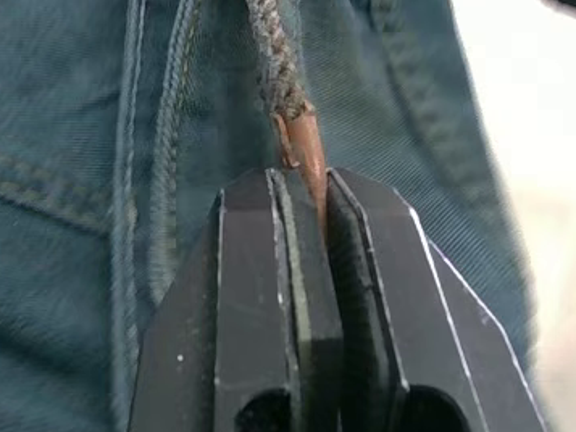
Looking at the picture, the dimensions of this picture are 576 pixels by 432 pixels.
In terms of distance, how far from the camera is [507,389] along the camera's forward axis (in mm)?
59

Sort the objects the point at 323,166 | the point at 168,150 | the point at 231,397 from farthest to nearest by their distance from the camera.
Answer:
the point at 168,150 > the point at 323,166 > the point at 231,397

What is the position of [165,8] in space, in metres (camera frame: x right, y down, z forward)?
(-0.029, -0.049, 0.147)

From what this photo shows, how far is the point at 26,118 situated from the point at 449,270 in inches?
3.88

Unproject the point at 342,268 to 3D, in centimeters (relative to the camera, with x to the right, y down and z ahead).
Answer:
(0.6, 0.6, 7.4)

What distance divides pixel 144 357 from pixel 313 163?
42 mm

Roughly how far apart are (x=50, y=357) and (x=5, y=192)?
0.115ft

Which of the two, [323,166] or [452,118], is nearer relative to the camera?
[323,166]

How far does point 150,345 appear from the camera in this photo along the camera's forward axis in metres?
0.062

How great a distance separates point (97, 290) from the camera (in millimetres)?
114

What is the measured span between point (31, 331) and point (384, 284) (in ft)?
0.221

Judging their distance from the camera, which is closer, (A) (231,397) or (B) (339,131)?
(A) (231,397)

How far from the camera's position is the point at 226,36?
0.138m

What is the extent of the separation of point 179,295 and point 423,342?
2.5 centimetres

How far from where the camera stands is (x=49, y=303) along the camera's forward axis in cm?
11.0

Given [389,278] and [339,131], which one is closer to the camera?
[389,278]

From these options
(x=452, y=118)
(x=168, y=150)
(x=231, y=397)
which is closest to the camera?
(x=231, y=397)

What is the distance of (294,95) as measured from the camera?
0.335 ft

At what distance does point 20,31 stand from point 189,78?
4.6cm

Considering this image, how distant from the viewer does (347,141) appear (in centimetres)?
15.8

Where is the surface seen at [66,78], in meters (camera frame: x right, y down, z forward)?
(-0.050, -0.031, 0.140)

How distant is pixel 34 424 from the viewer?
0.100 meters

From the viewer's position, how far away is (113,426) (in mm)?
105
